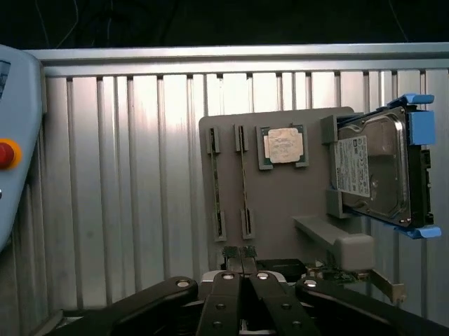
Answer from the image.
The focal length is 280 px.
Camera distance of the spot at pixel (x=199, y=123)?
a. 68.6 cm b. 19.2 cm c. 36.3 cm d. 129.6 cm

c.

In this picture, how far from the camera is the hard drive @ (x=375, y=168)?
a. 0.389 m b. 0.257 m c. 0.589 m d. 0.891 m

b.

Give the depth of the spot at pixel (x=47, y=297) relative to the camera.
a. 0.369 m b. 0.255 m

a.

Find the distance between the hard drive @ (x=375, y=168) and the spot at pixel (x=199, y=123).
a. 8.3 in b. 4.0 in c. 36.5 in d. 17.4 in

a.

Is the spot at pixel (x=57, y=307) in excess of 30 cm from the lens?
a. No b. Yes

b.

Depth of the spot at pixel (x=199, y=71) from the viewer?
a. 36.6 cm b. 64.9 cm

a.

